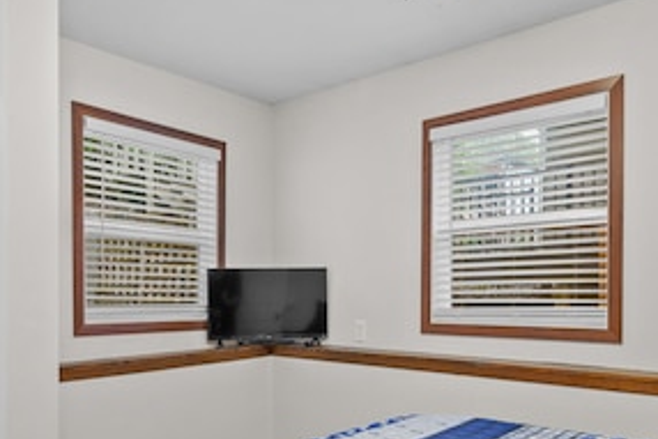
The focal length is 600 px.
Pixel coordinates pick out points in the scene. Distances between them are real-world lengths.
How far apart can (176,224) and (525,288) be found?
2.05 meters

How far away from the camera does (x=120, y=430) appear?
9.54ft

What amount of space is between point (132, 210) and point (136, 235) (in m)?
0.14

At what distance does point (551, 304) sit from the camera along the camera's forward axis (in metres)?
2.99

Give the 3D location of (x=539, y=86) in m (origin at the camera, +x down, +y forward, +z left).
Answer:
(-0.63, 3.12, -1.03)

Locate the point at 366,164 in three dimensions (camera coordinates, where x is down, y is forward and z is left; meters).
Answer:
(-0.30, 3.74, -0.22)

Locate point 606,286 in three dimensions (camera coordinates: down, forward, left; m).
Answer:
(0.33, 2.81, -1.29)

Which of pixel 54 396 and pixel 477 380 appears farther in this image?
pixel 477 380

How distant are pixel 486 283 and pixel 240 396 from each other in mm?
1606

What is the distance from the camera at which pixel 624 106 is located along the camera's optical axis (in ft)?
9.37

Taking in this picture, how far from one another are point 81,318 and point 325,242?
156 cm

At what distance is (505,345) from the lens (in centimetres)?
306

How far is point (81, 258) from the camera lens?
309cm

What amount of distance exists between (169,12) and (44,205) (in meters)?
1.30

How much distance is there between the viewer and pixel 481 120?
3.30 metres

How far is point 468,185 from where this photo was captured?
335 centimetres

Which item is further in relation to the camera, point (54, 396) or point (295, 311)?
point (295, 311)

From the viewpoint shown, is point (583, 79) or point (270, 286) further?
point (270, 286)

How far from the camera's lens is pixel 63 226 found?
3.04m

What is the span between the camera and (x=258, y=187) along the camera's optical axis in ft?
13.5

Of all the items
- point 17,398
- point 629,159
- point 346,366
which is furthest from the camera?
point 346,366

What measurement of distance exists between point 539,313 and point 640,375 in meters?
0.60

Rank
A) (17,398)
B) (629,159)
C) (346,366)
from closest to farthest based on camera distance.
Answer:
(17,398), (629,159), (346,366)
